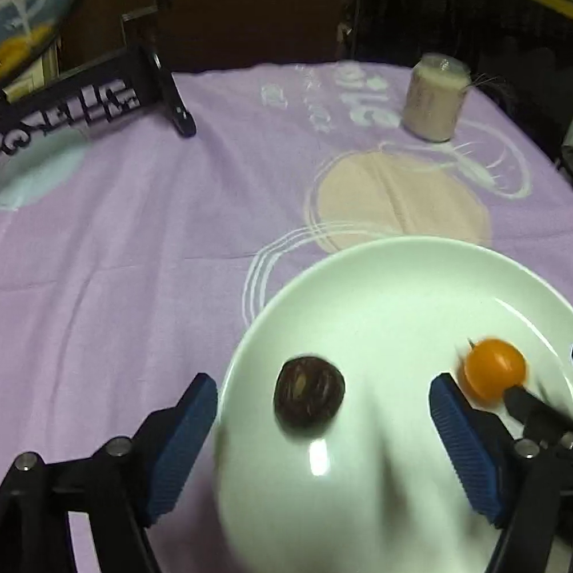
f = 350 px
| the orange located at <493, 375> observed depth | 18 cm |
| which nearer the pale can located at <436, 104> vs the big white plate located at <379, 277> | The big white plate |
| true width of the dark purple fruit located at <309, 392> | 4 cm |
